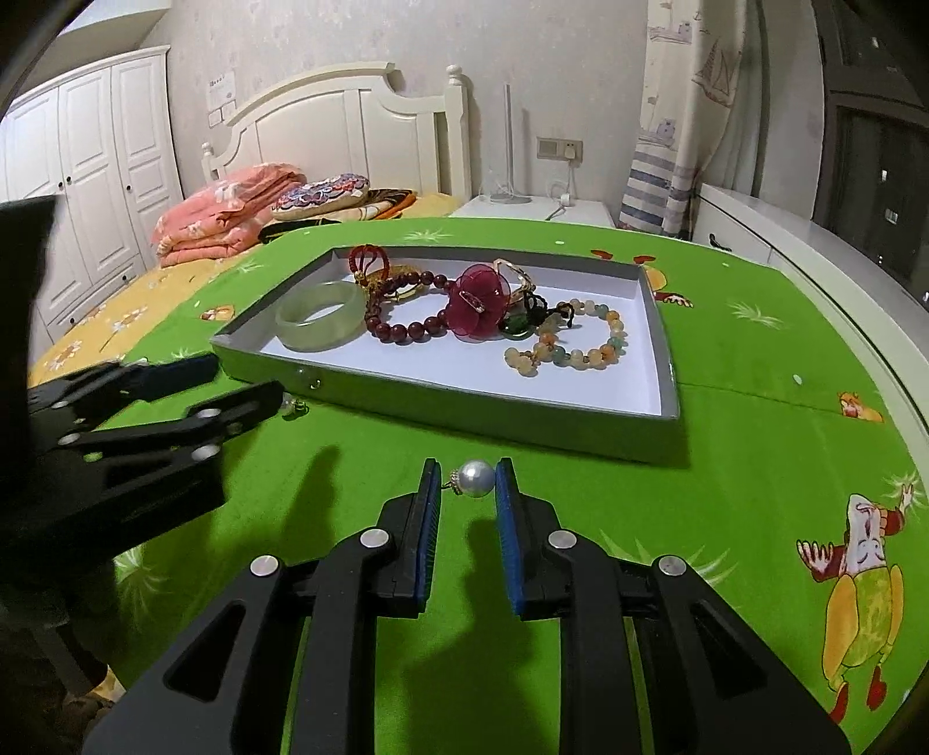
What is the distance between the camera and the green cloth seen at (x=465, y=677)? -> 94 mm.
From this photo, how wide is the red fabric flower clip? -> 39 mm.
Not the pixel distance, the real one: how far is the green cloth seen at (x=465, y=677) from the red fabric flower clip seen at (x=479, y=297)? -> 206 mm.
